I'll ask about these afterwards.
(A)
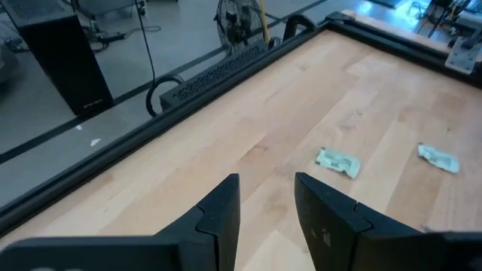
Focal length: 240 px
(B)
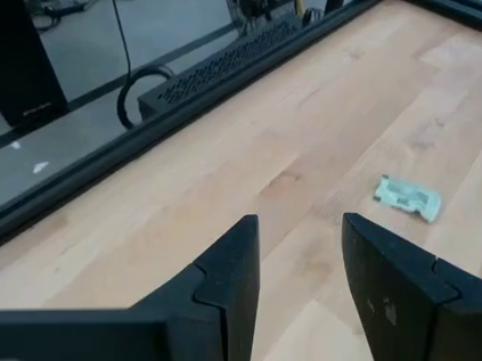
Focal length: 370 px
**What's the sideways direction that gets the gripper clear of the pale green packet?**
left

